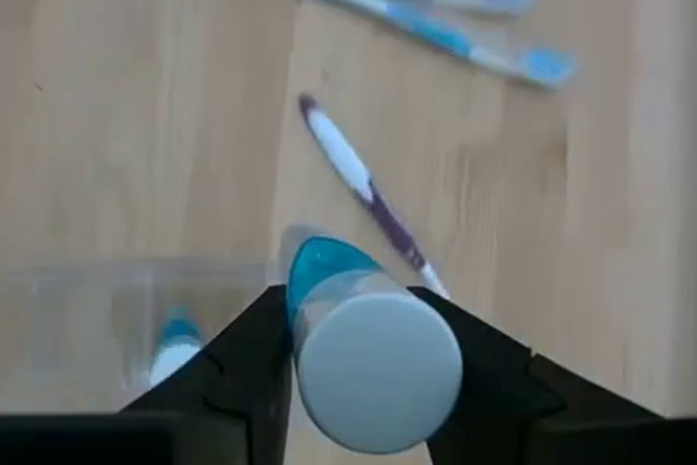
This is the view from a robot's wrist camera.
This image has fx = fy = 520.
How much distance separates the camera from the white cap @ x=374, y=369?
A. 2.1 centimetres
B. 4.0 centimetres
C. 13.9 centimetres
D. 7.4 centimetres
D.
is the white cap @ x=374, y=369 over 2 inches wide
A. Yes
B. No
B.
